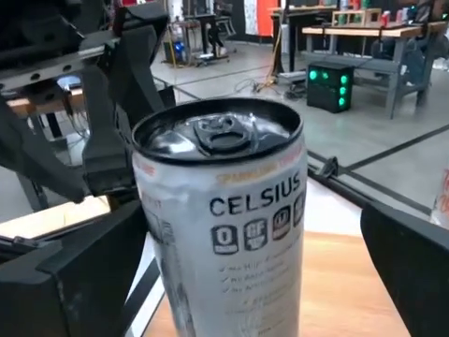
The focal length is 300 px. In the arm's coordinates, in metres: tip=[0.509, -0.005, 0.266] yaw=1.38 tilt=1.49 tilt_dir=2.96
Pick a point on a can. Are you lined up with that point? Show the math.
Can: at (221, 211)
Spot straight below the gripper: (256, 218)
Error right in the picture ≈ -0.010 m
Error up in the picture ≈ -0.024 m, ignoring height (the point only appears above the landing spot because of the viewpoint)
Picture right, in the arm's axes = (cos(yaw), sin(yaw)) = (cos(1.38), sin(1.38)) = (0.190, 0.982)
Picture up, in the arm's axes = (-sin(yaw), cos(yaw)) = (-0.982, 0.190)
Move = error right * picture right + error up * picture up = -0.010 * (0.190, 0.982) + (-0.024) * (-0.982, 0.190) = (0.022, -0.014) m
Goal = tip + move = (0.509, -0.005) + (0.022, -0.014) = (0.531, -0.019) m
Distance to move = sqrt(0.022^2 + (-0.014)^2) = 0.026 m
Lined up (within 0.02 m)? 0.026 >= 0.02, so no
